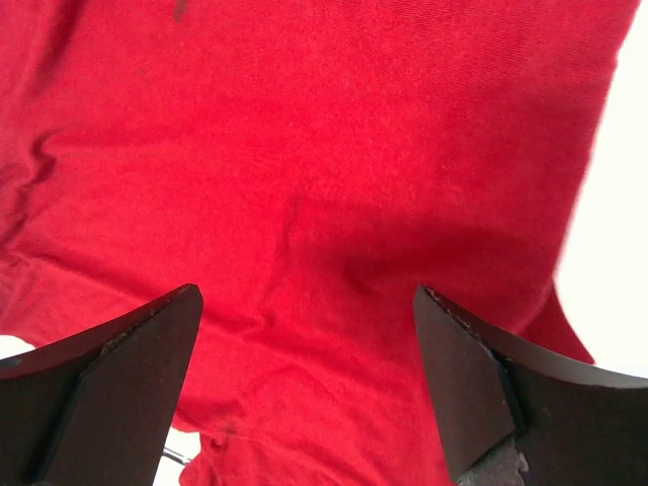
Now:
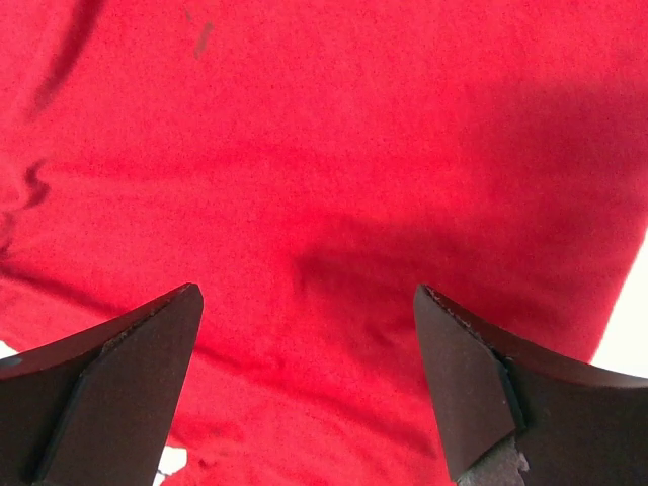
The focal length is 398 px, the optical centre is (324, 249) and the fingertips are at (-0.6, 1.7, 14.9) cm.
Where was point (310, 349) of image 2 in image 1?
[296, 303]
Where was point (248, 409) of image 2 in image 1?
[246, 377]
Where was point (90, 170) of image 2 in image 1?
[90, 140]
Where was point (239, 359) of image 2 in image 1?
[233, 319]
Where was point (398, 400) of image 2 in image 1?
[380, 350]
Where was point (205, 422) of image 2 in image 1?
[210, 399]
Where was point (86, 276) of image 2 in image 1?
[91, 247]
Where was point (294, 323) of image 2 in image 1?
[280, 277]
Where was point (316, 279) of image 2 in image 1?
[297, 230]
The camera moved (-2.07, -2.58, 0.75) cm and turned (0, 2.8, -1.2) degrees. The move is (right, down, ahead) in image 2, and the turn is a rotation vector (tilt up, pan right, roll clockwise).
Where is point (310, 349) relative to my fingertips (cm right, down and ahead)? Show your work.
In image 1: (296, 303)
Lens distortion: small
Without the rotation = (296, 303) rotated by (0, -2.8, 1.2) degrees = (275, 302)
Shift in y = 302 − 349 = -47 px
Pixels from centre = 302 − 249 = 53 px
Depth = (focal length × move down − pixels from centre × move ahead) / shift = (398 × (-2.58) − 53 × 0.75) / (-47) = (-1026.84 − 39.75) / (-47) = -1066.59 / (-47) = 22.7 cm
Right of the camera = (x − centre x) × depth / focal length = (310 − 324) × 22.7 / 398 = -0.8 cm
Down from the camera = (y − centre y) × depth / focal length = (349 − 249) × 22.7 / 398 = 5.7 cm
Offset = (right, down, depth) − fingertips = (-0.8, 5.7, 22.7) − (-0.6, 1.7, 14.9) = (-0.2, 4.0, 7.8) cm
If I closed now, would that point be between the fingertips? no
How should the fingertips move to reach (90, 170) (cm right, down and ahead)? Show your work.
In image 1: (90, 140)
Lens distortion: small
Without the rotation = (90, 140) rotated by (0, -2.8, 1.2) degrees = (65, 131)
Shift in y = 131 − 170 = -39 px
Pixels from centre = 131 − 249 = -118 px
Depth = (focal length × move down − pixels from centre × move ahead) / shift = (398 × (-2.58) − (-118) × 0.75) / (-39) = (-1026.84 − (-88.5)) / (-39) = -938.34 / (-39) = 24.1 cm
Right of the camera ≈ -14.3 cm
Down from the camera ≈ -4.8 cm
Offset = (right, down, depth) − fingertips = (-14.3, -4.8, 24.1) − (-0.6, 1.7, 14.9) = (-13.7, -6.5, 9.2) cm
If I closed now, would that point be between the fingertips? no
